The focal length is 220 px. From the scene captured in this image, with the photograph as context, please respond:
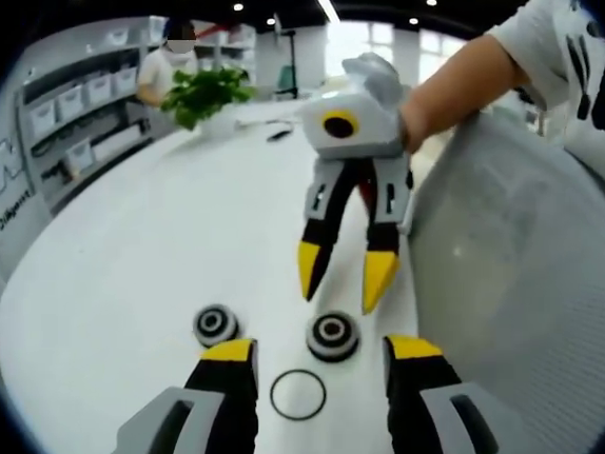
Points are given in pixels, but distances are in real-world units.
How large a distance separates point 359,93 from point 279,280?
0.19m

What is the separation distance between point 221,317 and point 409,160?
0.21 meters

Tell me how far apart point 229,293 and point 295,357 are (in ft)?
0.32

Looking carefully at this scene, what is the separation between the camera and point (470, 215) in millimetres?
195

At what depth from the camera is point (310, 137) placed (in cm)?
17.1

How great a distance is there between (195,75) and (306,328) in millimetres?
877

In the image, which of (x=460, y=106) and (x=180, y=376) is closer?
(x=180, y=376)

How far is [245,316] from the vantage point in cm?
19.5

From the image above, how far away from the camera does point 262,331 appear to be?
18.2 cm

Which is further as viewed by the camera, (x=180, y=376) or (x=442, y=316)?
(x=442, y=316)

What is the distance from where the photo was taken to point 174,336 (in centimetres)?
17.6

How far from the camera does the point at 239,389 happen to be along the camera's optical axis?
0.213 feet

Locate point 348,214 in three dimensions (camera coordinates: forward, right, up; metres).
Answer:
(0.313, 0.065, 0.018)

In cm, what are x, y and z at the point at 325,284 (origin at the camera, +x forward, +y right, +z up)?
(22.0, 2.3, -5.8)

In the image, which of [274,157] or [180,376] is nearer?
[180,376]

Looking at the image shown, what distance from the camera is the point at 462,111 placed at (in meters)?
0.20

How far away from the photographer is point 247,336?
0.18 m
